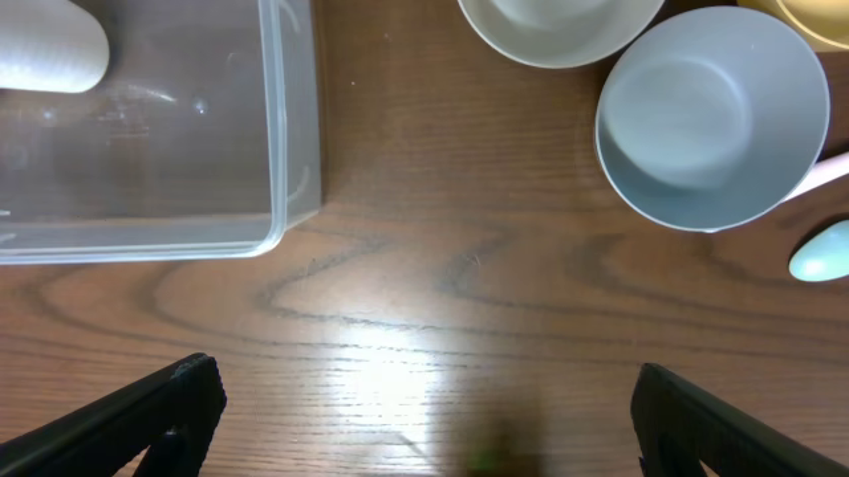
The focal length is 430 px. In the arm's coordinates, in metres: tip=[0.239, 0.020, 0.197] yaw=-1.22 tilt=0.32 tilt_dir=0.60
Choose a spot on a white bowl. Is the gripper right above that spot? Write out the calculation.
White bowl: at (549, 33)
Spot straight below the gripper: (447, 251)
Error right in the image ≈ 0.064 m
Error up in the image ≈ 0.143 m
Image right, in the arm's axes = (cos(yaw), sin(yaw)) = (cos(-1.22), sin(-1.22)) = (0.344, -0.939)
Image up, in the arm's axes = (-sin(yaw), cos(yaw)) = (0.939, 0.344)
Move = error right × image right + error up × image up = 0.064 × (0.344, -0.939) + 0.143 × (0.939, 0.344) = (0.156, -0.011) m
Goal = tip + move = (0.239, 0.020) + (0.156, -0.011) = (0.395, 0.009) m
Distance to move = √(0.156² + (-0.011)²) = 0.156 m
Lined up (within 0.02 m)? 0.156 ≥ 0.02, so no
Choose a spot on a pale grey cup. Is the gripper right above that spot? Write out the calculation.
Pale grey cup: at (711, 118)
Spot straight below the gripper: (447, 251)
Error right in the image ≈ 0.168 m
Error up in the image ≈ 0.089 m
Image right, in the arm's axes = (cos(yaw), sin(yaw)) = (cos(-1.22), sin(-1.22)) = (0.344, -0.939)
Image up, in the arm's axes = (-sin(yaw), cos(yaw)) = (0.939, 0.344)
Move = error right × image right + error up × image up = 0.168 × (0.344, -0.939) + 0.089 × (0.939, 0.344) = (0.141, -0.127) m
Goal = tip + move = (0.239, 0.020) + (0.141, -0.127) = (0.380, -0.107) m
Distance to move = √(0.141² + (-0.127)²) = 0.190 m
Lined up (within 0.02 m)? 0.190 ≥ 0.02, so no
